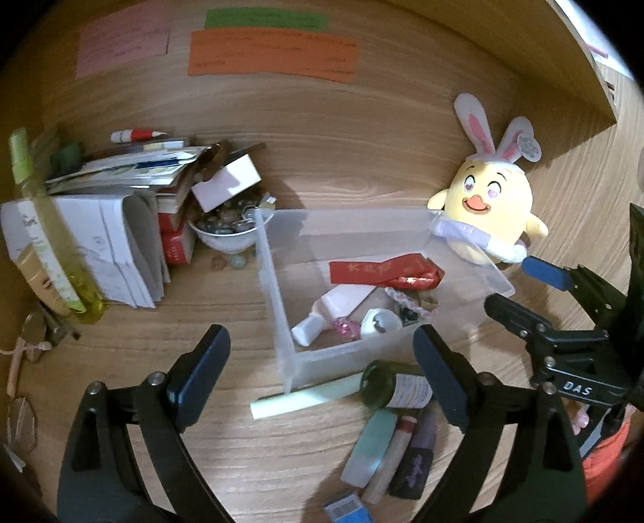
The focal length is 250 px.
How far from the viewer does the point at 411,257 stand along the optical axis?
296mm

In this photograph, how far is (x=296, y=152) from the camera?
1.016 feet

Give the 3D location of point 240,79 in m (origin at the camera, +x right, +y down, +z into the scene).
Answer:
(-0.096, -0.214, 0.225)

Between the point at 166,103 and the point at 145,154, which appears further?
the point at 166,103

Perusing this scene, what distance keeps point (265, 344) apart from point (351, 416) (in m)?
0.10

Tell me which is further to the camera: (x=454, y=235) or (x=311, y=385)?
(x=454, y=235)

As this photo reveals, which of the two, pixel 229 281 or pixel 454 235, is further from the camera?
pixel 454 235

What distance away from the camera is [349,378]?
0.19m

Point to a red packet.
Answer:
[382,270]

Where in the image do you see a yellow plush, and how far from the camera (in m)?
(490, 213), 0.292 m

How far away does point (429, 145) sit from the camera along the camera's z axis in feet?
1.12

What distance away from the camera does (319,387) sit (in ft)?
0.60

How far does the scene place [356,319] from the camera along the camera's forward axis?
25.5 centimetres

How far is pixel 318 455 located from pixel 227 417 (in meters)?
0.08

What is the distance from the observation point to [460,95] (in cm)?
27.4

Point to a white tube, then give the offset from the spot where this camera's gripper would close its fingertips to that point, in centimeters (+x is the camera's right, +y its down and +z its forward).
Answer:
(335, 309), offset (1.3, 1.4, 11.2)

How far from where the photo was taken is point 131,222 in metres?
0.16

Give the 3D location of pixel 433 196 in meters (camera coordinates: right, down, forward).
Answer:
(0.205, -0.119, 0.413)

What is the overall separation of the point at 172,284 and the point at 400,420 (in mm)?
274

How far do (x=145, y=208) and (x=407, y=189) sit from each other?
1.244 ft

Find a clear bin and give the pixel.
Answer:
[277, 305]
